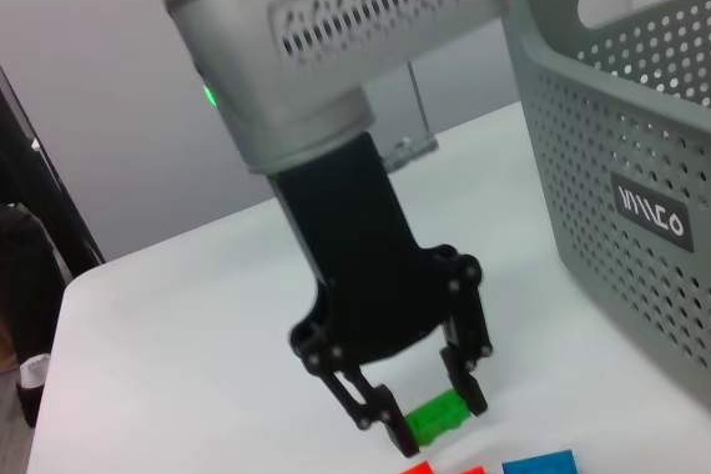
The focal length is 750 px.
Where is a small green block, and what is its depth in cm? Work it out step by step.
Position in the image: (437, 415)
Opposite edges: (413, 432), (464, 401)
Size in the image = sqrt((464 - 413)**2 + (432 - 401)**2) = 60 px
Real size ~ 2.7 cm
Depth = focal length * real size / size in the image = 750 * 2.7 / 60 = 33.8 cm
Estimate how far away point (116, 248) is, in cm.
84.4
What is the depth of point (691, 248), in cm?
29.0
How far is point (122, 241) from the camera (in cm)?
83.9
